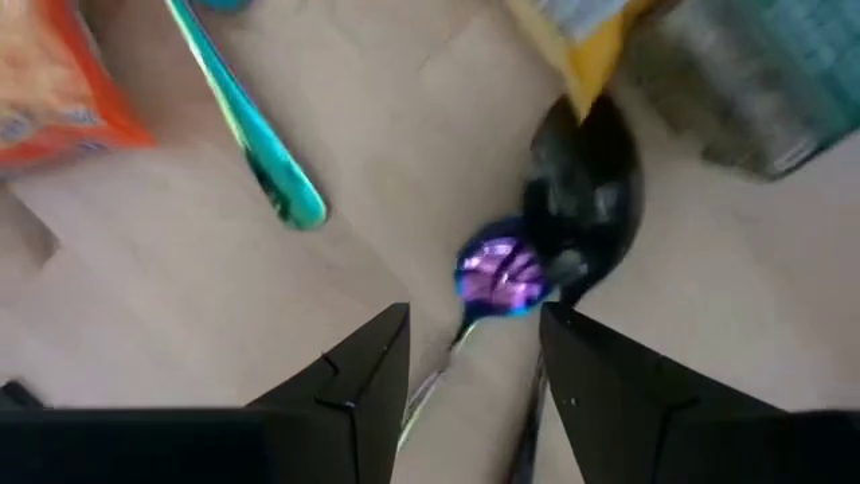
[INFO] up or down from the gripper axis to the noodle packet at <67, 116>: up
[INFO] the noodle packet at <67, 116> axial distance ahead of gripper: 0.030 m
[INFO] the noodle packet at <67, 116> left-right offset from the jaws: left by 0.113 m
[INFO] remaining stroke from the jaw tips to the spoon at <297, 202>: 0.042 m
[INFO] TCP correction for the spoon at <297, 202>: left by 0.055 m / up by 0.018 m
